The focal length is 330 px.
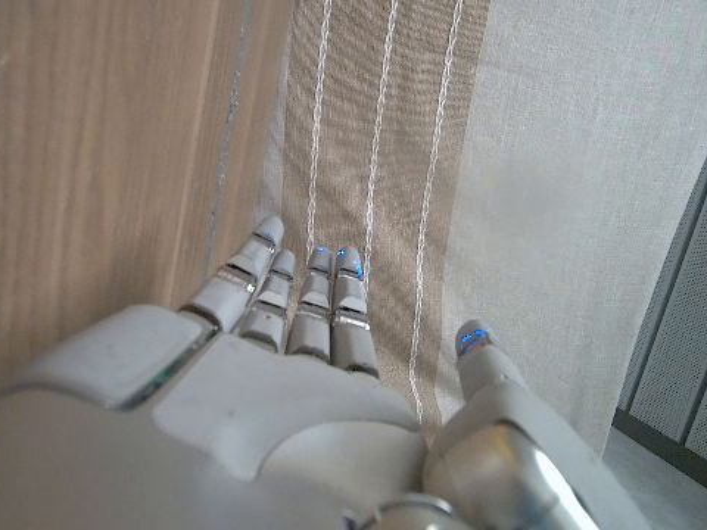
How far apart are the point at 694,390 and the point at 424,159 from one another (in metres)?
1.267

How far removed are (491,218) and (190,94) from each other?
55.6cm

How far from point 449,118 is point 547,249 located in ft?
0.987

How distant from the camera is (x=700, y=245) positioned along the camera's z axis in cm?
117.1

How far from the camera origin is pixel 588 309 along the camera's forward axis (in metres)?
0.689

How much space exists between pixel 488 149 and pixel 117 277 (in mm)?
604

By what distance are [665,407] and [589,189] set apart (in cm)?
105.0

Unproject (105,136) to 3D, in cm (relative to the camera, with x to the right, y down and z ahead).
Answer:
(-9.9, -4.7, 12.8)

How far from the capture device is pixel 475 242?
63.4cm

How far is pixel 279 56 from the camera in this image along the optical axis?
0.484m

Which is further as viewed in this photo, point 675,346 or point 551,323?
point 675,346

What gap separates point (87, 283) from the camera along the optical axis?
0.440ft

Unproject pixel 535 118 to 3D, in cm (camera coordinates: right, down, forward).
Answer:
(32.0, -23.9, 60.7)

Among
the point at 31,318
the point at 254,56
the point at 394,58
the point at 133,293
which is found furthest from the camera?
the point at 394,58

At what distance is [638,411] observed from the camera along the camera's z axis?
127.8cm

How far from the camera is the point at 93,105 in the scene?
0.119 m

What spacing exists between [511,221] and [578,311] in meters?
0.233

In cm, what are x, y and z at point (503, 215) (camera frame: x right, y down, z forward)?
(27.7, -8.4, 63.1)

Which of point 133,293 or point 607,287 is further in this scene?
point 607,287

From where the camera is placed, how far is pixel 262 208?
1.854ft

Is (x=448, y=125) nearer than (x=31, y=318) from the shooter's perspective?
No

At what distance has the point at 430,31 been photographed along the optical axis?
21.98 inches

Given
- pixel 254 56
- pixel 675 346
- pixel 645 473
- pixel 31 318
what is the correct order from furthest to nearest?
pixel 675 346 > pixel 645 473 > pixel 254 56 > pixel 31 318
